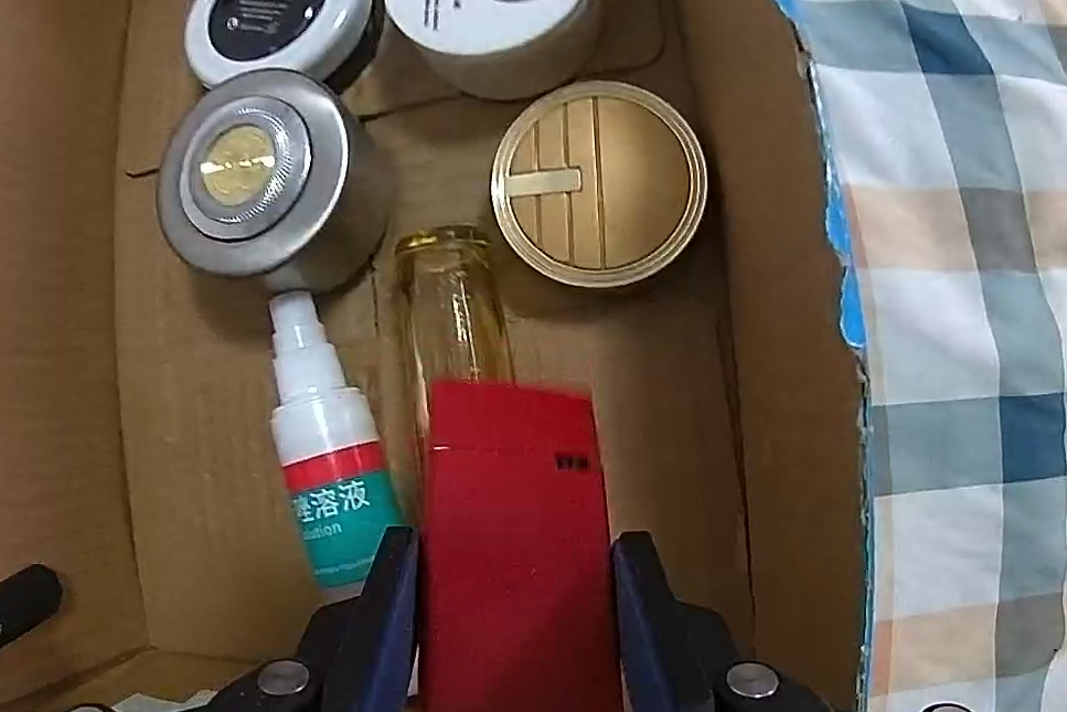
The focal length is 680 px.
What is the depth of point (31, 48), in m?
0.202
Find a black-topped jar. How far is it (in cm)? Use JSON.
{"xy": [281, 6], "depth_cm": 21.2}
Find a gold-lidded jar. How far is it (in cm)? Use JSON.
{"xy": [599, 199], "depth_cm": 19.2}
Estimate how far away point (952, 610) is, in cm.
19.2
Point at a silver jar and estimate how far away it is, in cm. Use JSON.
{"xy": [257, 179], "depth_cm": 18.7}
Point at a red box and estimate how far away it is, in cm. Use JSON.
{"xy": [516, 552], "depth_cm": 11.1}
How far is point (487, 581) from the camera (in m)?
0.108
